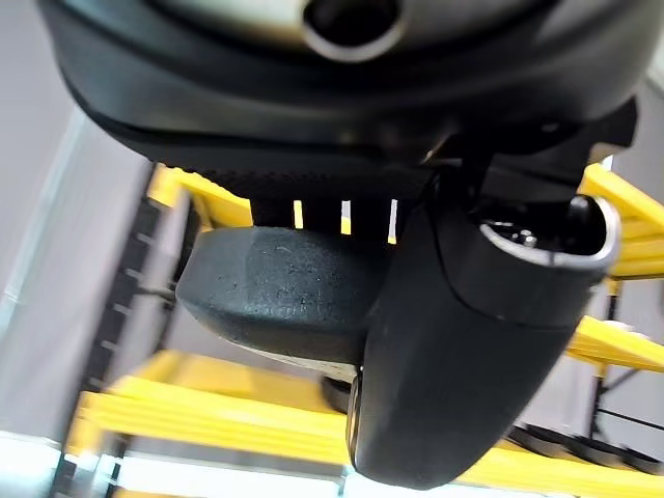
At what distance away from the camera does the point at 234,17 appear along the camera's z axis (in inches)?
1.58

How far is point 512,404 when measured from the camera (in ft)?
0.222

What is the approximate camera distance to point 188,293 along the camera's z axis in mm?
88

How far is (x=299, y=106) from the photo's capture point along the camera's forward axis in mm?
48

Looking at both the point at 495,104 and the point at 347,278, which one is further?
the point at 347,278

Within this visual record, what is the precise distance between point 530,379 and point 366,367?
0.036 metres

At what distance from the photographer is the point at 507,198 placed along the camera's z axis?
5.4 centimetres

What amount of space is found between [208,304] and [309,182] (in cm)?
4.3

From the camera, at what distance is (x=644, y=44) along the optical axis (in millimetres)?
41

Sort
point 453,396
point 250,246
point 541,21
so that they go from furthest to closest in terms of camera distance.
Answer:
point 250,246, point 453,396, point 541,21

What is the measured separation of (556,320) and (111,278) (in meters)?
0.628

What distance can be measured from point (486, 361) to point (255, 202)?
0.243 feet

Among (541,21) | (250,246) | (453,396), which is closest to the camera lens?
(541,21)

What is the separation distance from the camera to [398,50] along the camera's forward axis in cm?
4.2

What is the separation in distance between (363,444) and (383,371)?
0.026m

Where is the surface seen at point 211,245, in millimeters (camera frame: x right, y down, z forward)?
(-40, -5, 93)

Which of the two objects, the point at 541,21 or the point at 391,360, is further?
the point at 391,360

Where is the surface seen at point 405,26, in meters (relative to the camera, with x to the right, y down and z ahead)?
(0.007, -0.030, 0.040)

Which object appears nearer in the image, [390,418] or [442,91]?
[442,91]

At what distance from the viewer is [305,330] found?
0.263ft

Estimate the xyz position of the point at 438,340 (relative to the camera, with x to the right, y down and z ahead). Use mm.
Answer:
(18, 16, 62)

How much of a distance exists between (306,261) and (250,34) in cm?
5.3

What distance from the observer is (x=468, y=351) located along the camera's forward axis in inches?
2.40
